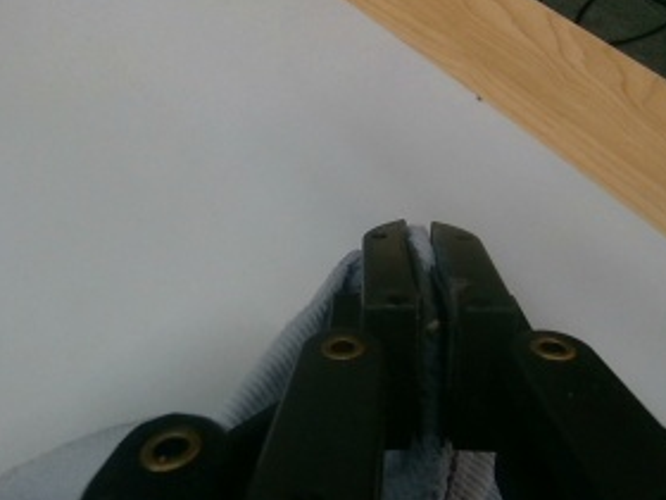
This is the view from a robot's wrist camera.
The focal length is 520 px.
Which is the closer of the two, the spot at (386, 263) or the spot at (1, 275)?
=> the spot at (386, 263)
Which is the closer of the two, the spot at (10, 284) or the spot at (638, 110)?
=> the spot at (10, 284)
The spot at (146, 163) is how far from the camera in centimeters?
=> 21.8 centimeters
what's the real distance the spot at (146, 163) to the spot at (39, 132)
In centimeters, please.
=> 5.2 centimeters
